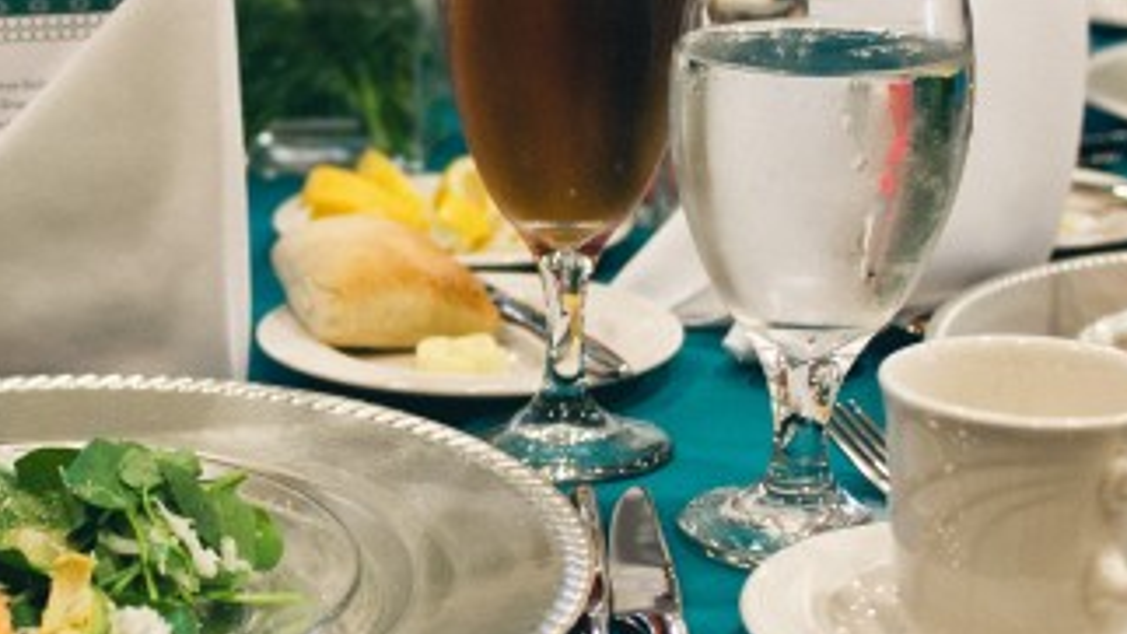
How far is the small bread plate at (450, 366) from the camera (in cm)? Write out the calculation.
Edge pixels: (262, 355), (685, 330)
Physical span ≈ 20.2 cm
Span in the image = sqrt((685 - 262)^2 + (355 - 330)^2) = 424 px
Focal length ≈ 2460 px
Distance from the camera = focal length * physical span / span in the image = 2460 * 20.2 / 424 = 117.2 cm
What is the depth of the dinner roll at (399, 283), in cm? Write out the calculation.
Edge pixels: (281, 285), (487, 287)
Physical span ≈ 9.8 cm
Span in the image = sqrt((487 - 281)^2 + (287 - 285)^2) = 206 px
Distance from the camera = focal length * physical span / span in the image = 2460 * 9.8 / 206 = 117.0 cm
